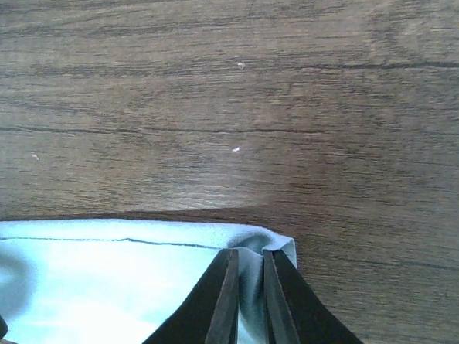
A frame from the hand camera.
offset from gripper axis to the light blue cloth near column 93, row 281 (millimetres; positive means right and up): (-61, -21)
the light blue cloth axial distance ahead of gripper (millimetres): 12
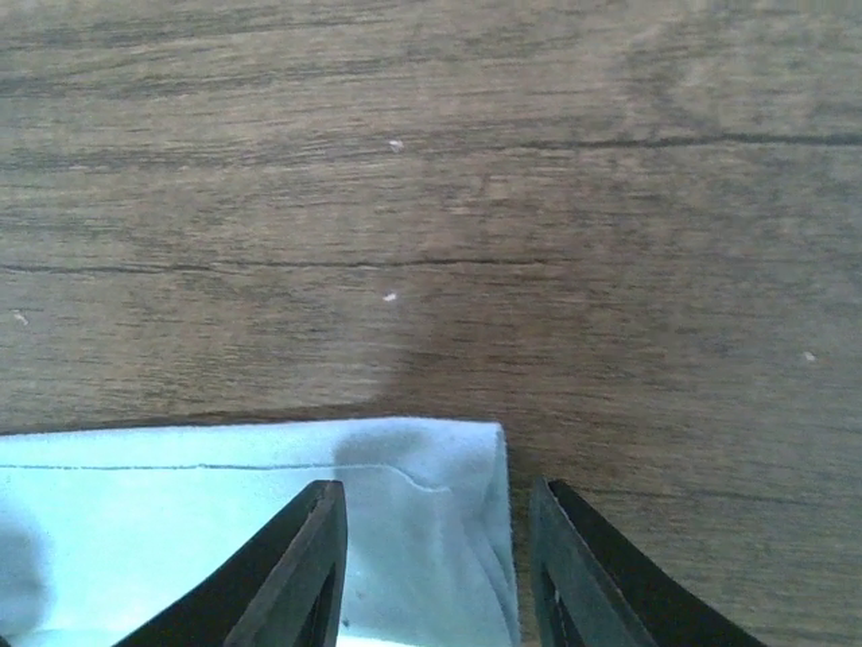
offset from gripper axis to the cloth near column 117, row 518 (millimetres; use signs: + is right and up): (-69, -14)
the cloth axial distance ahead of gripper (millimetres): 12
